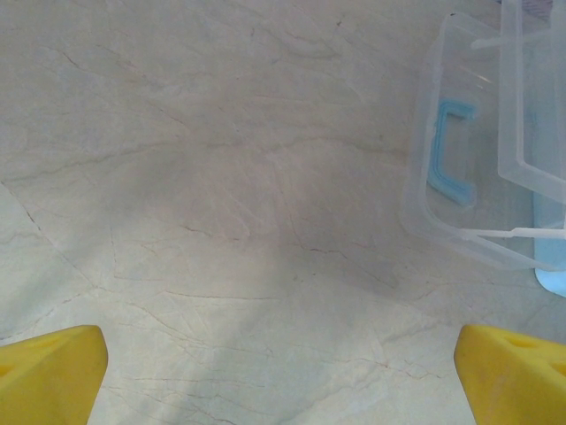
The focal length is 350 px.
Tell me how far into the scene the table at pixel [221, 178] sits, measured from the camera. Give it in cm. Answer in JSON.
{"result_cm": 30.8}

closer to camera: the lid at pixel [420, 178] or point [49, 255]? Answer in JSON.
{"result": "point [49, 255]"}

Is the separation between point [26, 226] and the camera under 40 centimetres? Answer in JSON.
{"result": true}

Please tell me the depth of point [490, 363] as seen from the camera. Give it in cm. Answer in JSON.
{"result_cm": 8.0}

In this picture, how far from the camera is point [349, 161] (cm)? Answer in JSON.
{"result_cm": 35.1}

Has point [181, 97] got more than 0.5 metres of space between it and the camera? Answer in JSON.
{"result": false}

